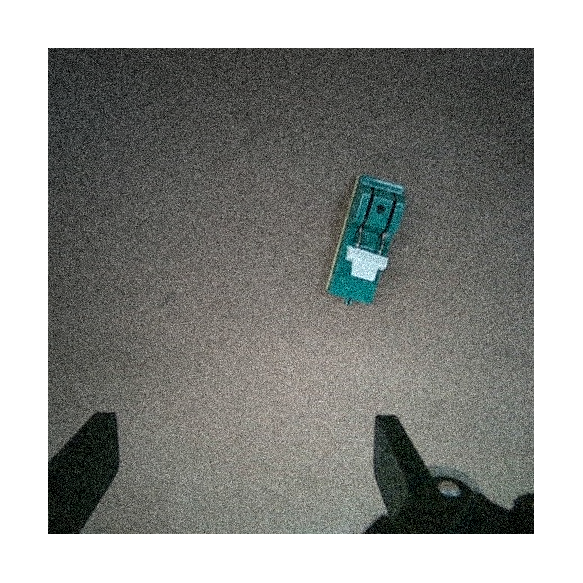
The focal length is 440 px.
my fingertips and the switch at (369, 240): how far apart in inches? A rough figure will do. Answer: ~11 inches
